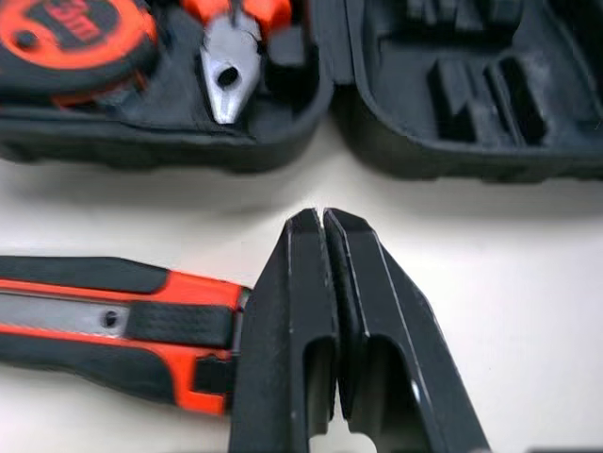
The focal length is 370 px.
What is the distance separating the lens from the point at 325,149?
5.56 inches

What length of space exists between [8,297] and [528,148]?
0.531ft

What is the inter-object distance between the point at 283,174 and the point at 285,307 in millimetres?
80

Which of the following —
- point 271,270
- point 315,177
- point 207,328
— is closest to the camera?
point 271,270

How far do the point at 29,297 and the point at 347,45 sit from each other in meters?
0.130

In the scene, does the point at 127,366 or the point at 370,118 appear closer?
the point at 127,366

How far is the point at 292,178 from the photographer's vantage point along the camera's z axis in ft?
0.437

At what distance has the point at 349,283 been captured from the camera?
0.064m

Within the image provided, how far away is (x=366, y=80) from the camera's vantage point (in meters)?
0.127

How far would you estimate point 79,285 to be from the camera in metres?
0.098

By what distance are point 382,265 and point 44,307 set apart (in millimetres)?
88

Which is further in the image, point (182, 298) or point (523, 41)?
point (523, 41)

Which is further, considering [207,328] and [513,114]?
[513,114]

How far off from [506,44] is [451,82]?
0.180 feet

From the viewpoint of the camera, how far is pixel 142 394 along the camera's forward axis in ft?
0.295

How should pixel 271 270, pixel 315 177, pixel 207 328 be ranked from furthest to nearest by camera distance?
pixel 315 177
pixel 207 328
pixel 271 270

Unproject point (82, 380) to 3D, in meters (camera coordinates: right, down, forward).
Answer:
(-0.060, 0.042, 0.100)

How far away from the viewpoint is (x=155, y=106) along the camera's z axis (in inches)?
4.72

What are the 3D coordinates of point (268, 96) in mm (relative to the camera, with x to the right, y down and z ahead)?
(-12, -48, 136)

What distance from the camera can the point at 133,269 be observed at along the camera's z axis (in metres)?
0.100

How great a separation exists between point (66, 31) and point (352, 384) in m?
0.131

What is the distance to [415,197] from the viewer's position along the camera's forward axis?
13.7cm

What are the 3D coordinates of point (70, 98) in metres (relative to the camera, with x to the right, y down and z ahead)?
(-0.071, -0.039, 0.112)
